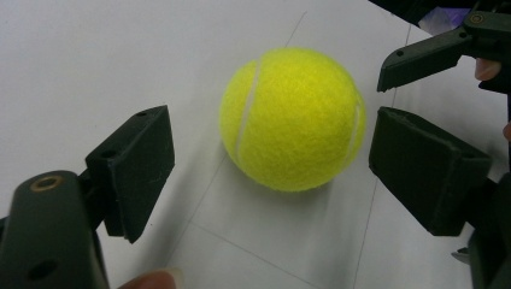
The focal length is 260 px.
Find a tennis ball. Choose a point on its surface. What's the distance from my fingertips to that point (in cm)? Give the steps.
Where the fingertips would meet: at (267, 133), depth ≈ 10.8 cm
Tennis ball: at (293, 110), depth ≈ 9.6 cm
Forward = object depth − fingertip depth = 9.6 − 10.8 = -1.2 cm
Right of the fingertips ≈ 0.9 cm
Down from the fingertips ≈ -0.8 cm
Straight-line distance = √(forward² + right² + down²) = √((-1.2)² + 0.9² + (-0.8)²) = 1.7 cm
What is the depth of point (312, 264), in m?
0.137
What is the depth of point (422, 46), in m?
0.132
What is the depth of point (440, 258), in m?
0.160
